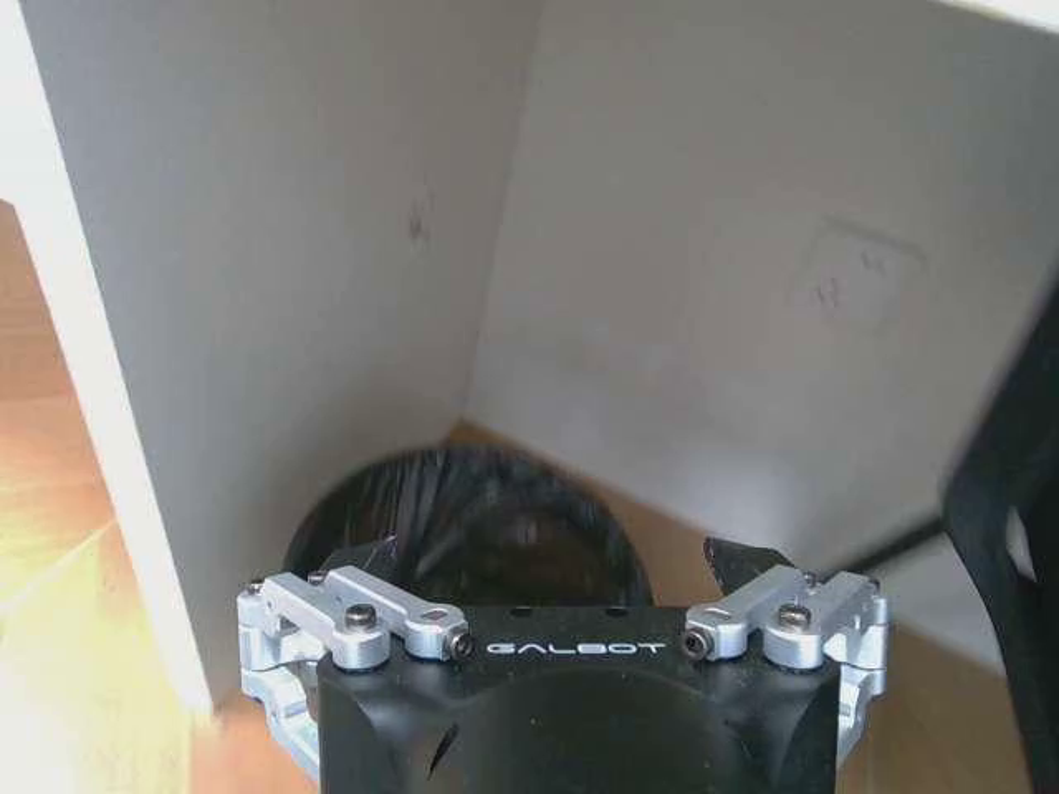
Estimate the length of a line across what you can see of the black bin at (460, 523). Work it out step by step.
Real size ≈ 22.4 cm
Edges: (308, 514), (624, 534)
Size in the image = √((624 − 308)² + (534 − 514)²) = 317 px
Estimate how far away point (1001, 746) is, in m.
0.724
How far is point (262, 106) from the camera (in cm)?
33.9
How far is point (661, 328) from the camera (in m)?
0.728
